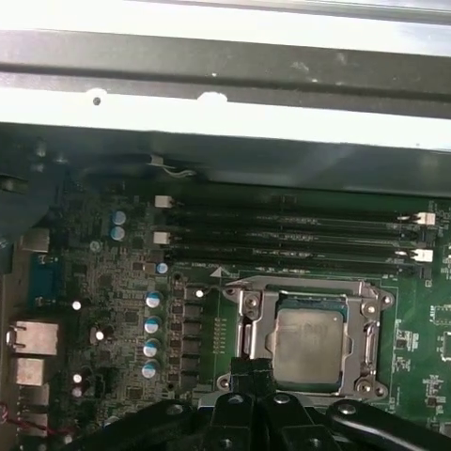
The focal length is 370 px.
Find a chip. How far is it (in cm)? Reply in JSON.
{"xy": [308, 346], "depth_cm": 21.6}
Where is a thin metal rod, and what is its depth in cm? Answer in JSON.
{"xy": [303, 279], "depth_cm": 22.2}
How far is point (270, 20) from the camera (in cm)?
24.7
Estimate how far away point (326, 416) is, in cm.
10.5
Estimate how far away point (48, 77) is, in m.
0.07
